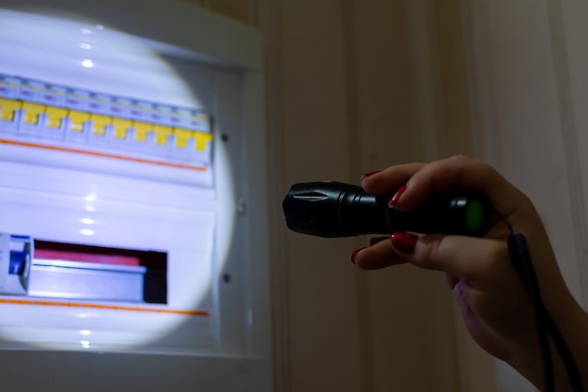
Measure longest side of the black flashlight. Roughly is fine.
About 12 centimetres.
